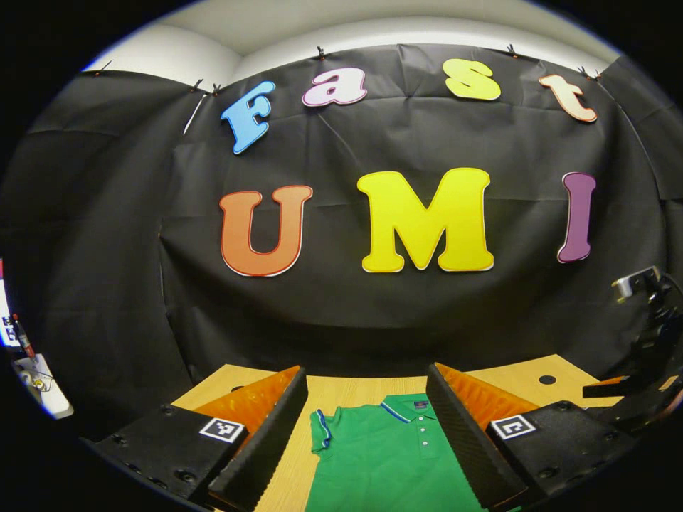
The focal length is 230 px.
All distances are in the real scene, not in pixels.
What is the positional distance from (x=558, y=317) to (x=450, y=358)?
38.4 centimetres

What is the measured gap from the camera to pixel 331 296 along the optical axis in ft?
1.792

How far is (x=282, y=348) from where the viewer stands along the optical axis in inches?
23.15

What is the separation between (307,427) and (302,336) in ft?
0.927

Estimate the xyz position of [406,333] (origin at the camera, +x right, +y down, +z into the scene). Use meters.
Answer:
(0.161, 0.224, 0.531)

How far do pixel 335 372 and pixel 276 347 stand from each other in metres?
0.187

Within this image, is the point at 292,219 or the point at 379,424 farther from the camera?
the point at 292,219

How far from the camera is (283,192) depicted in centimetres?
55.6

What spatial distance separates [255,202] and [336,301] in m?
0.368

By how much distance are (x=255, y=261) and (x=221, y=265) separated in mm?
120

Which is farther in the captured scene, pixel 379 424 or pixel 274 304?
pixel 274 304

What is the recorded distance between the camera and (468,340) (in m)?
0.516

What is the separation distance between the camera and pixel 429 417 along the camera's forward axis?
1.010 feet

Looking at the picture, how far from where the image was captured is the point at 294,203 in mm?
552

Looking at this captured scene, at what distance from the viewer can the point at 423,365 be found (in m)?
0.540

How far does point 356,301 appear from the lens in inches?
21.15

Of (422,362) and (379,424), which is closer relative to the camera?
(379,424)

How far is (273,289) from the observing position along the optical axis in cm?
56.9

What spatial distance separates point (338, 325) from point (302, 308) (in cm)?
10.3

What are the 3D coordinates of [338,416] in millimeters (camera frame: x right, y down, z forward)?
(-19, 365, 353)

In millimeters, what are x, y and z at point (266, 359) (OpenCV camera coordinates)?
(-236, 351, 600)
